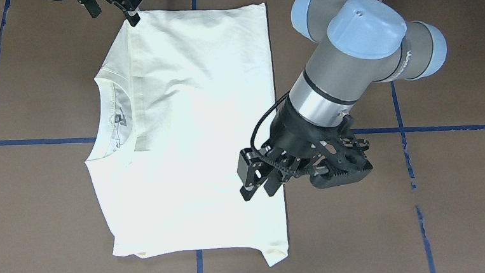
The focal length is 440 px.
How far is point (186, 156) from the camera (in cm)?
81.1
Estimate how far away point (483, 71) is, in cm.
92.2
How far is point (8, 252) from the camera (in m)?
0.73
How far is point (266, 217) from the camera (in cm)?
75.0
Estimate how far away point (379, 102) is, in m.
0.88
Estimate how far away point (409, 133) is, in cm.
85.7
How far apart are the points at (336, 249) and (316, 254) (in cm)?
3.6
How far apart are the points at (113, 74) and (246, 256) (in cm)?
42.3
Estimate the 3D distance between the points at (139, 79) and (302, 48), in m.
0.34
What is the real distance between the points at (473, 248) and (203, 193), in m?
0.49
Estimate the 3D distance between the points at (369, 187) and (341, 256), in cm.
13.5
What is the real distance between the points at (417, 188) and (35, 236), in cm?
68.6
